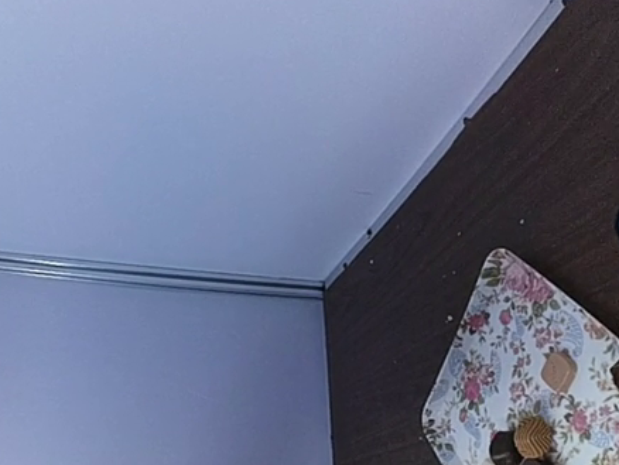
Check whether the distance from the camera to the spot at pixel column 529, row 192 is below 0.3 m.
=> No
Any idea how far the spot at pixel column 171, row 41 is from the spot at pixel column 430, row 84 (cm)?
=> It comes to 26.6 cm.
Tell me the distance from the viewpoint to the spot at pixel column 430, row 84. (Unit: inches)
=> It's roughly 19.0 in from the lens.
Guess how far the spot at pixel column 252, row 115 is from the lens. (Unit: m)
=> It's about 0.518 m away.
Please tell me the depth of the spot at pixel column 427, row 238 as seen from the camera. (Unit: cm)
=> That's 54.8 cm.
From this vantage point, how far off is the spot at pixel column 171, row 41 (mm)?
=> 421 mm.
